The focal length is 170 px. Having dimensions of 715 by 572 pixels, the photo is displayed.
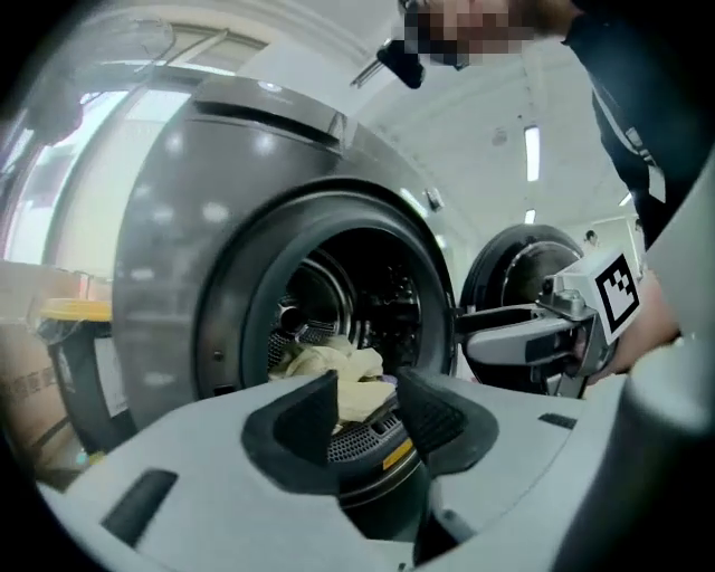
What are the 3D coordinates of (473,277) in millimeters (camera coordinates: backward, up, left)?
(-349, 18, -257)

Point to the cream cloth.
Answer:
(335, 368)

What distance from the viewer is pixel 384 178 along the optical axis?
24.5cm

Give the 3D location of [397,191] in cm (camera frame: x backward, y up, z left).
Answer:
(-26.3, 16.0, -6.0)

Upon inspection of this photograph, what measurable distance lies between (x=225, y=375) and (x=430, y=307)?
40.4 cm

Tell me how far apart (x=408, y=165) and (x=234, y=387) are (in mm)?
464

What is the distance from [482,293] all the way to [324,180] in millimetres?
382

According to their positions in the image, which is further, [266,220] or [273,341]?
[273,341]

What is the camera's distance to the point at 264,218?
128 millimetres

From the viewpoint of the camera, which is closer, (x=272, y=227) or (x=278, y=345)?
(x=272, y=227)

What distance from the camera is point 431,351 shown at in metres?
0.383

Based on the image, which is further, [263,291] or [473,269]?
[473,269]

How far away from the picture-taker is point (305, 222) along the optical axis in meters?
0.158

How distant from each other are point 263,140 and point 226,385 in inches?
8.73

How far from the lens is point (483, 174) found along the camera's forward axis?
2.304 metres

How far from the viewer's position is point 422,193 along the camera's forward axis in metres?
0.348

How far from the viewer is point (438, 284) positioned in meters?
0.360

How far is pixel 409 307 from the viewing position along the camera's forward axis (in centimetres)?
46.9
